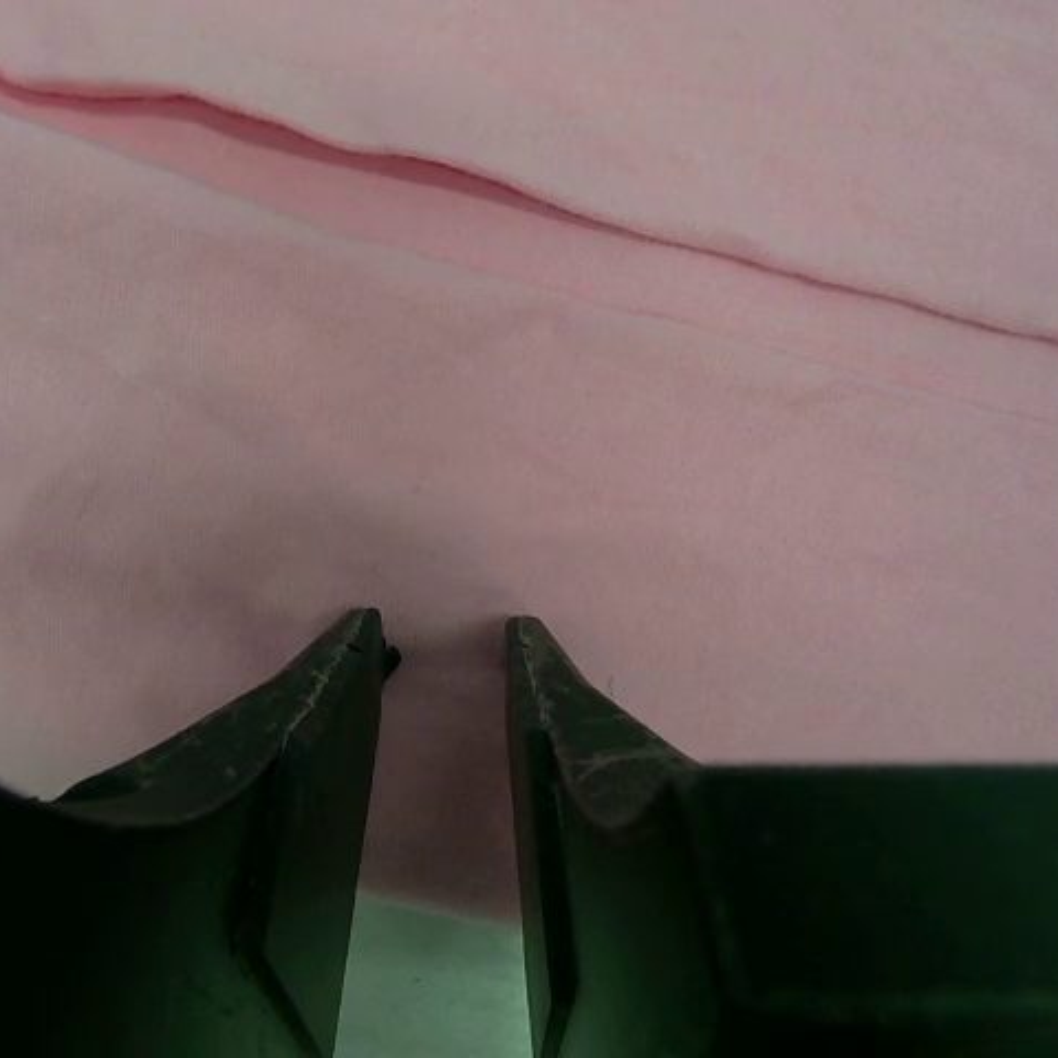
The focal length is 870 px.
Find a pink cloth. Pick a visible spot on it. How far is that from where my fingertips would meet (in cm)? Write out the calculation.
Where the fingertips would meet: at (439, 634), depth ≈ 14.9 cm
Pink cloth: at (122, 424), depth ≈ 15.3 cm
Ahead = object depth - fingertip depth = 15.3 - 14.9 = 0.4 cm
Right of the fingertips ≈ -5.6 cm
Down from the fingertips ≈ -3.7 cm
Distance = √(ahead² + right² + down²) = √(0.4² + (-5.6)² + (-3.7)²) = 6.7 cm
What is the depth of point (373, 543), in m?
0.153
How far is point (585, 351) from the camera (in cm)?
15.6
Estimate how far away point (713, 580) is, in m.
0.155
